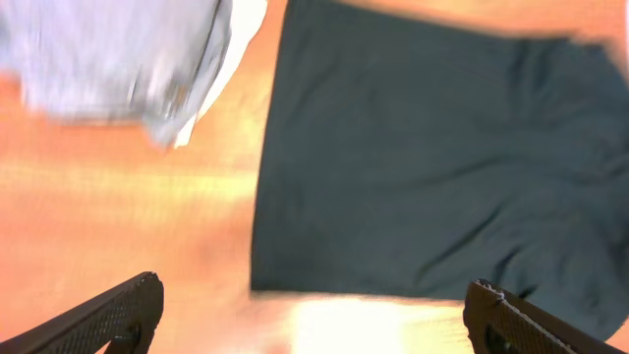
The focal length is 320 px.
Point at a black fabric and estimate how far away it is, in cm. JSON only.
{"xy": [444, 170], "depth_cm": 49.9}
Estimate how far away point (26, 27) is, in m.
0.391
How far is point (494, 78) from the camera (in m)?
0.526
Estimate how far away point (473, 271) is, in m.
0.480
